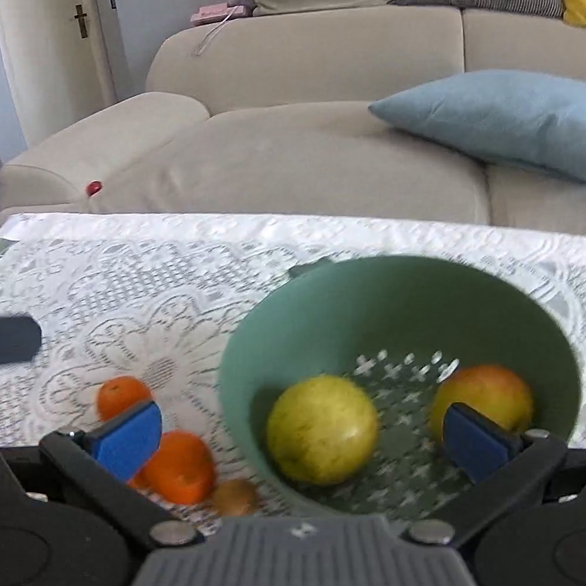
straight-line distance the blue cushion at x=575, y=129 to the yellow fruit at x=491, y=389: 487 millimetres.
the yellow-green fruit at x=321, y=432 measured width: 64 millimetres.
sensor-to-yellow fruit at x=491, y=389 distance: 223 millimetres.
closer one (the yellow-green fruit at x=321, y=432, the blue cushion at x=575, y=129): The yellow-green fruit.
